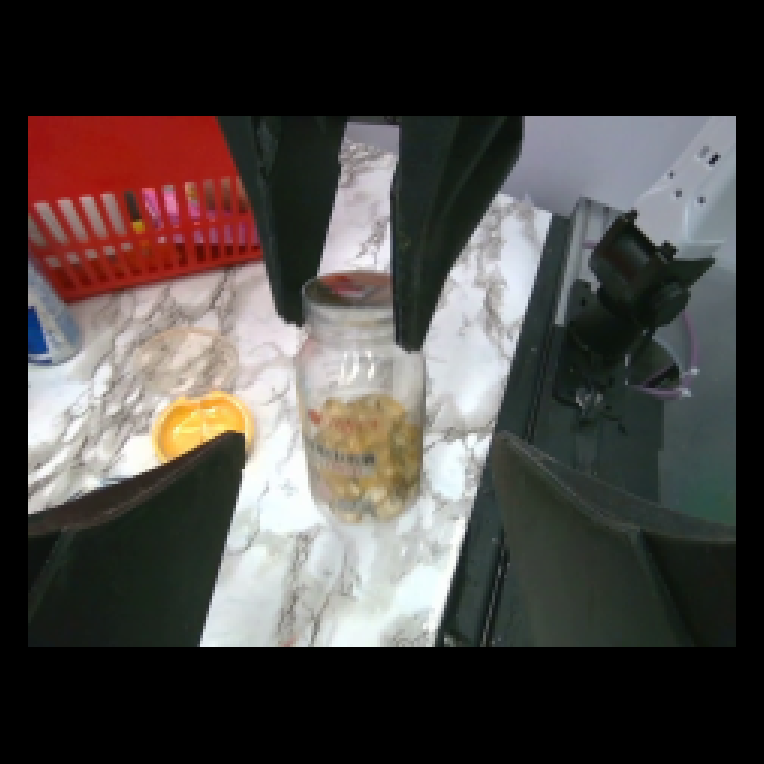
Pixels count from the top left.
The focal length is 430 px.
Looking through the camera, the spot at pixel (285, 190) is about 13 centimeters away.
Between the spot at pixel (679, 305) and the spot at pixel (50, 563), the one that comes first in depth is the spot at pixel (50, 563).
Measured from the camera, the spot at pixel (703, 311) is 56 centimeters away.
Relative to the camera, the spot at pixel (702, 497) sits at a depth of 39 centimeters.
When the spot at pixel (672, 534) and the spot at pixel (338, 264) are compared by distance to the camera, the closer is the spot at pixel (672, 534).
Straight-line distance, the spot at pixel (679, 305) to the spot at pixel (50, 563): 45 centimeters.
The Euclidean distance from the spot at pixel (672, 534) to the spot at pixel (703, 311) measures 63 centimeters.
